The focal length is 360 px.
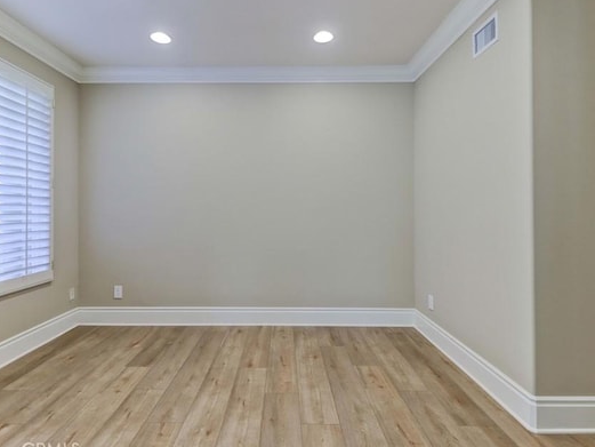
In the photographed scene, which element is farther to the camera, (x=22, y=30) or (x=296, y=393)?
(x=22, y=30)

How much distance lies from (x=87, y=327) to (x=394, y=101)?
3965mm

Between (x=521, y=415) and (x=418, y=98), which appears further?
(x=418, y=98)

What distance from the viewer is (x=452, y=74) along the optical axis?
2883mm

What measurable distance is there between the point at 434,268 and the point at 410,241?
532 mm

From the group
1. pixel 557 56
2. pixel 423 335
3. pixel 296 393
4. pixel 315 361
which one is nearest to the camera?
pixel 557 56

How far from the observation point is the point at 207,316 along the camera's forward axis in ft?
12.5

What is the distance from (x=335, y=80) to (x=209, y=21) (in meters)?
1.45

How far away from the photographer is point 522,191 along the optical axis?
2.04 m

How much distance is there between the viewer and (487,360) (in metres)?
2.42

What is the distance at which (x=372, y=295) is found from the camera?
3.81 meters

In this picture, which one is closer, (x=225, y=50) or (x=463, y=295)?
(x=463, y=295)

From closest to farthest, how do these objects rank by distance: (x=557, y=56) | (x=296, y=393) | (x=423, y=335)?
(x=557, y=56) < (x=296, y=393) < (x=423, y=335)

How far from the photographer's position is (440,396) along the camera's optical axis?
2.35 metres

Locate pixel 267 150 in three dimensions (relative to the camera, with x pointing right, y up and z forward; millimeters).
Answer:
(-311, 773, 3787)

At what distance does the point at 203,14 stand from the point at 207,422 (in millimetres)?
2746

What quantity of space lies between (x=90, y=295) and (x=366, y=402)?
121 inches

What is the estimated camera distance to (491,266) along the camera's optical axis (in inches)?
93.0

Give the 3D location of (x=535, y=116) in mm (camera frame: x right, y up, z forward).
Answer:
(1310, 592, 1951)

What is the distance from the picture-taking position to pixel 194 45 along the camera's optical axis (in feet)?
10.3

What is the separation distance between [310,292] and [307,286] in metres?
0.07

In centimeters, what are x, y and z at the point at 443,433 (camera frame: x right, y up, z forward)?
(79, -113, 195)

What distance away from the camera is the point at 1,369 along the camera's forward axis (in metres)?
2.78
